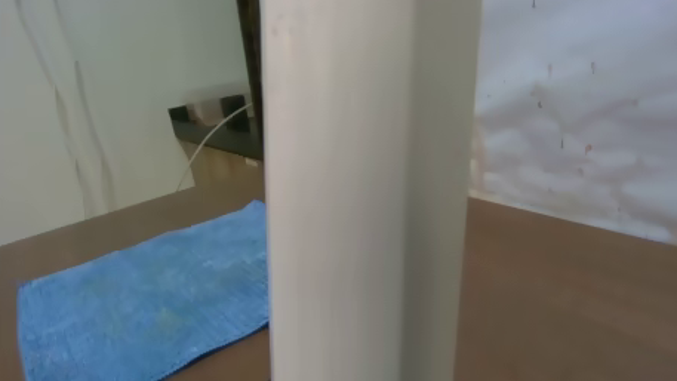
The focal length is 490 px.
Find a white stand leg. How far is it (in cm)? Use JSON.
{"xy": [368, 25], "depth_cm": 5.3}
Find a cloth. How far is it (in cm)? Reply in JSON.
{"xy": [128, 315], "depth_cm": 45.7}
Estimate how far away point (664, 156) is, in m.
0.425
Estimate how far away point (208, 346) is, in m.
0.388
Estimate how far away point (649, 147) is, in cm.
43.3
